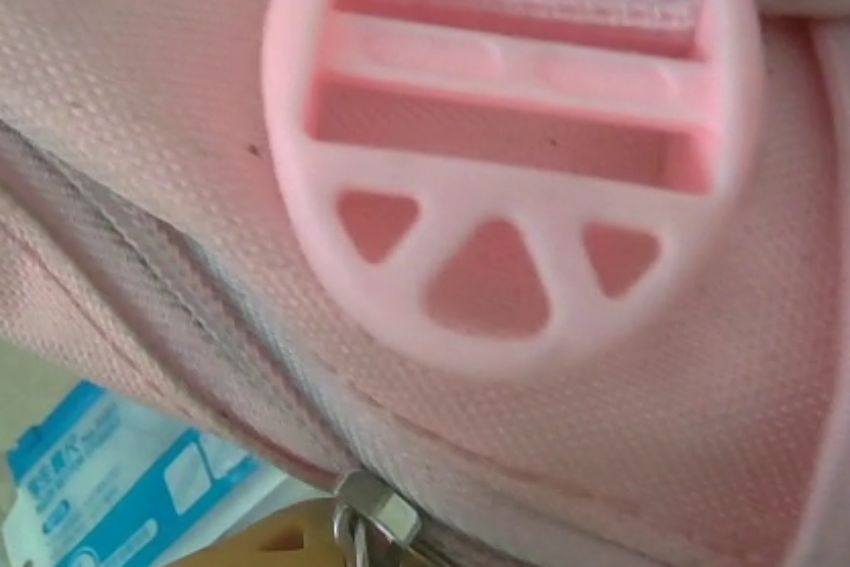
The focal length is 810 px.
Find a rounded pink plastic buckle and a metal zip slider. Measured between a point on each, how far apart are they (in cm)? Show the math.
Rounded pink plastic buckle: pixel (528, 100), depth: about 6.2 cm
Metal zip slider: pixel (374, 521), depth: about 6.4 cm
Difference in the image plane: about 3.5 cm
Depth difference = 6.4 - 6.2 = 0.2 cm
Distance = sqrt(difference in the image plane^2 + depth difference^2) = sqrt(3.5^2 + 0.2^2) = 3.5 cm
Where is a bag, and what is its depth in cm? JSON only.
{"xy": [484, 245], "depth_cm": 6.0}
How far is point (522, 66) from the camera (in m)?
0.06
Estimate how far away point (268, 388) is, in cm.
6.6
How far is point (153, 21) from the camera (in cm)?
6.4
